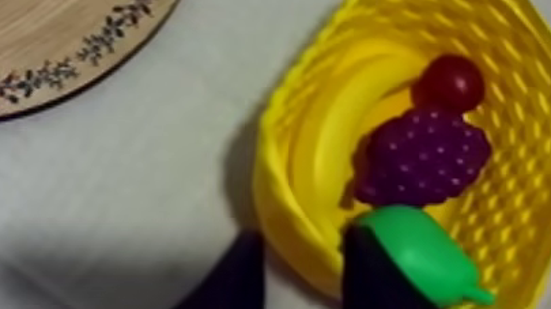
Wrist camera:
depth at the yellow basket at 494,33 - 0.343 m
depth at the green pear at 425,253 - 0.287 m
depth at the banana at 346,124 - 0.348 m
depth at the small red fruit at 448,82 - 0.356 m
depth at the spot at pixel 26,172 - 0.293 m
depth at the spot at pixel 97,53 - 0.313 m
